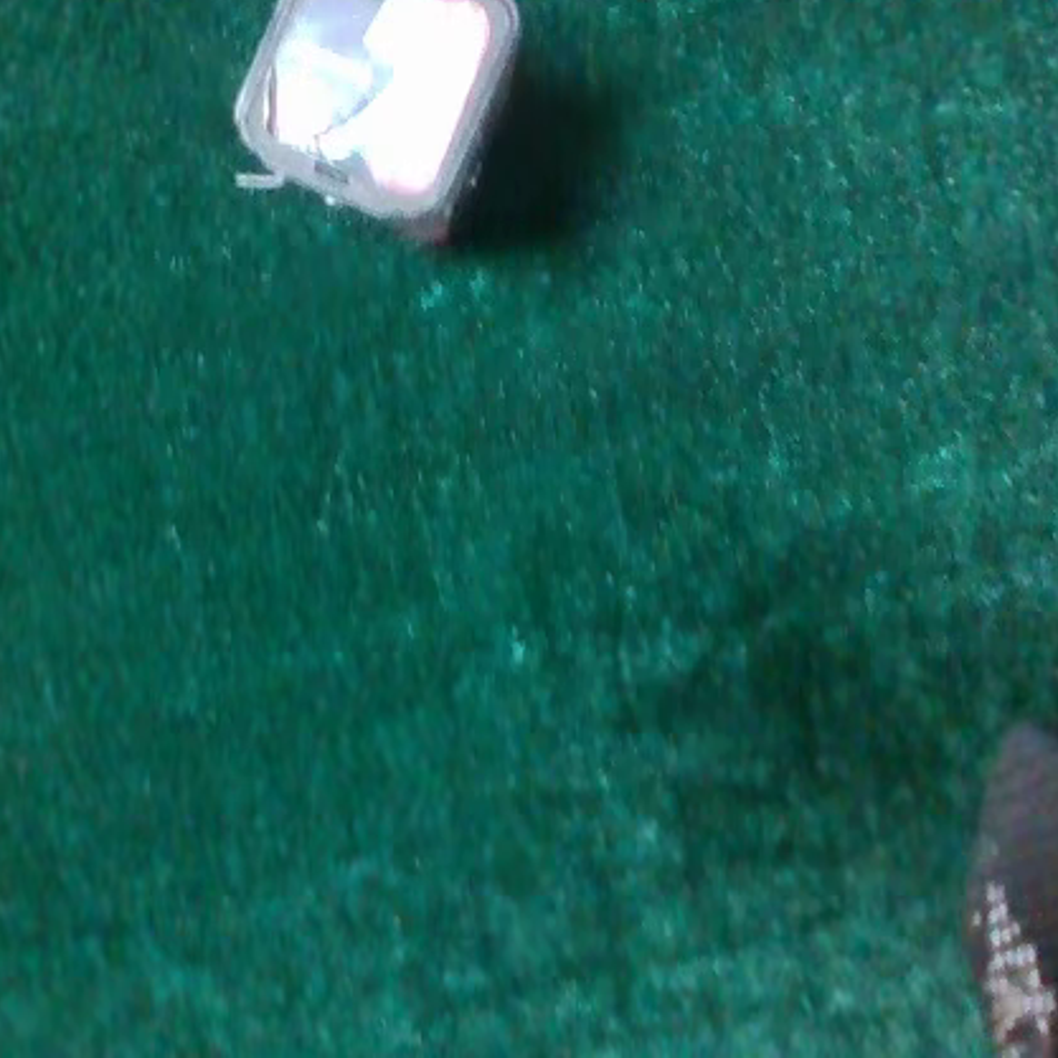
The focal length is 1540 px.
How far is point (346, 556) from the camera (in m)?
0.363
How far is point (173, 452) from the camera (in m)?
0.366
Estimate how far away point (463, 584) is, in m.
0.361
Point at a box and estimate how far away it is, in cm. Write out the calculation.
Position in the image: (371, 92)
Edges: (265, 36), (485, 128)
Size in the image = sqrt((485 - 265)^2 + (128 - 36)^2) = 238 px
Actual size ≈ 4.3 cm
Depth = focal length * actual size / size in the image = 1540 * 4.3 / 238 = 27.8 cm
